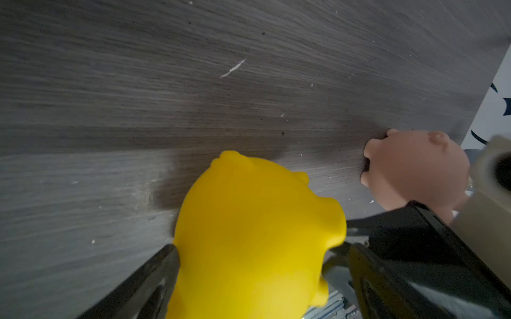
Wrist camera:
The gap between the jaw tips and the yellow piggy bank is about 2.3 centimeters.
